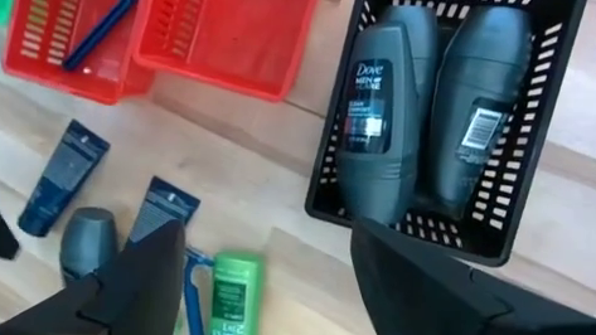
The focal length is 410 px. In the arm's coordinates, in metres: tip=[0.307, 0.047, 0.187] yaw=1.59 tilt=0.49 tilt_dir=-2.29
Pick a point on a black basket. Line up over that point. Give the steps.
Black basket: at (442, 224)
Going straight down, the gripper lands at: (344, 195)
Offset right in the image ~ 0.057 m
Offset up in the image ~ -0.021 m
Image right, in the arm's axes = (cos(yaw), sin(yaw)) = (cos(1.59), sin(1.59)) = (-0.019, 1.000)
Image up, in the arm's axes = (-sin(yaw), cos(yaw)) = (-1.000, -0.019)
Move = offset right * image right + offset up * image up = 0.057 * (-0.019, 1.000) + (-0.021) * (-1.000, -0.019) = (0.020, 0.057) m
Target = tip + move = (0.307, 0.047) + (0.020, 0.057) = (0.327, 0.104) m
Length of the move = sqrt(0.020**2 + 0.057**2) = 0.060 m
Lined up to begin with (within 0.02 m)? 0.060 >= 0.02, so no
